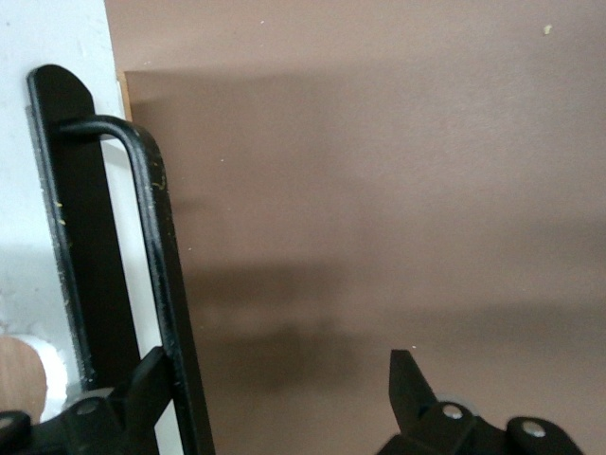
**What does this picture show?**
A black pull handle with a long backplate is mounted on a white panel beside a plain brown surface, with black gripper parts at the bottom edge.

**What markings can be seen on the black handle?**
Small yellowish specks

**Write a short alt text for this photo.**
A black handle on a white panel next to a brown surface, seen from a gripper camera.

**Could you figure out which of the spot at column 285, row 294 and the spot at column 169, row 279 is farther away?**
The spot at column 285, row 294 is deeper.

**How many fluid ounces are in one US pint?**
16 fluid ounces

